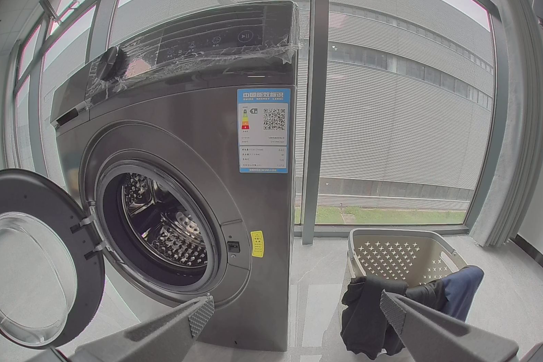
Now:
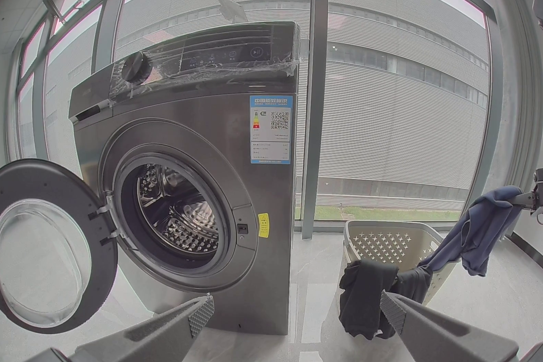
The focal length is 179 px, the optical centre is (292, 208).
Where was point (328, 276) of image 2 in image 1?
[330, 285]
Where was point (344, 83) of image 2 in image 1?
[345, 82]
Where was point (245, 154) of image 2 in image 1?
[233, 162]
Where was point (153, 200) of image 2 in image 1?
[143, 207]
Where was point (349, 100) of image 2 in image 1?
[350, 99]
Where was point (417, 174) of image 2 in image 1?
[421, 176]
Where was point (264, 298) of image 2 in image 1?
[261, 317]
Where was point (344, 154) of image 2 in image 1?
[345, 156]
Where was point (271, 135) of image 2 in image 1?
[264, 138]
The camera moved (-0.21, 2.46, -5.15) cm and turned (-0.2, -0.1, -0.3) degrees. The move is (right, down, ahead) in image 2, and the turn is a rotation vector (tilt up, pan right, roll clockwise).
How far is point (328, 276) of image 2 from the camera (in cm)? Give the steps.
Match in image 1: (330, 285)
Lens distortion: small
Without the rotation = (330, 285) rotated by (0.2, 0.1, 0.3) degrees = (330, 284)
Disparity in y = 284 − 276 = 8 px, too small to triangulate
Estimated depth ≈ 85.0 cm
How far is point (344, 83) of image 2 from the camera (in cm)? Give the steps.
Match in image 1: (345, 82)
Lens distortion: too large to triangulate
Estimated depth ≈ 87.6 cm
